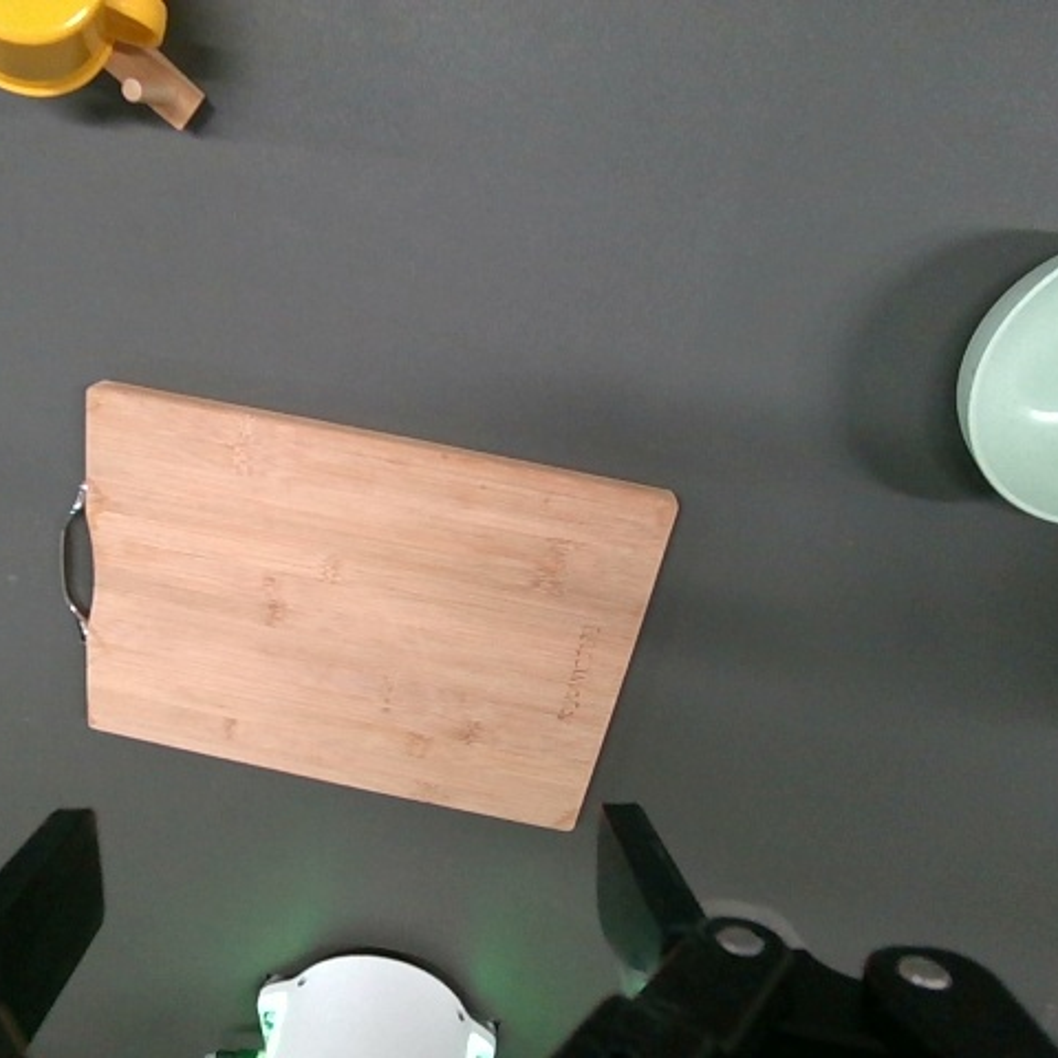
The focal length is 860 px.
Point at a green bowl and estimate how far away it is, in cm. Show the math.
Location: (1032, 364)
Opposite edges: (1030, 274), (1030, 512)
Apparent size = 512 - 274 = 238 px
True size: about 10.8 cm
Depth = focal length * true size / apparent size = 860 * 10.8 / 238 = 39.0 cm
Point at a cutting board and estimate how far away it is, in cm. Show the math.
Location: (338, 605)
Opposite edges: (93, 554), (627, 663)
Apparent size = sqrt((627 - 93)^2 + (663 - 554)^2) = 545 px
True size: about 32.5 cm
Depth = focal length * true size / apparent size = 860 * 32.5 / 545 = 51.3 cm
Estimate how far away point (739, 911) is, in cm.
57.9
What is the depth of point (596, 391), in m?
0.45
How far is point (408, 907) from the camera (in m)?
0.62
